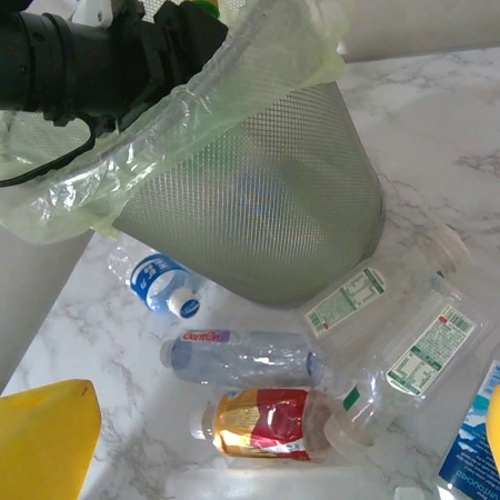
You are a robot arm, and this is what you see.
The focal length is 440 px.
[request] Which sideways direction, left or right, would bring the gripper nearer to the blue label @ <470, 471> as the camera sees it?
Options: right | left
[reply] right
[request] Trimming a strip off just one side edge, which side, right or left, would you crop to cut out the blue label @ <470, 471> but keep the blue-capped bottle @ <159, 280>?
Options: right | left
[reply] right
[request] Suppose a depth sensor read the blue-capped bottle @ <159, 280> as exactly as far away as the blue label @ <470, 471>, and the reading for the blue label @ <470, 471> was accurate. Was the reading for the blue-capped bottle @ <159, 280> too low or too high?
Options: too low | too high
[reply] too low
[request] If the photo is trimmed a little at a time from the top, which of the blue-capped bottle @ <159, 280> or the blue label @ <470, 471> gets cut off first?
Options: the blue-capped bottle | the blue label
[reply] the blue-capped bottle
[request] To put the blue-capped bottle @ <159, 280> at the image centre by sliding the object itself, should it move left or right?
Options: right | left
[reply] right
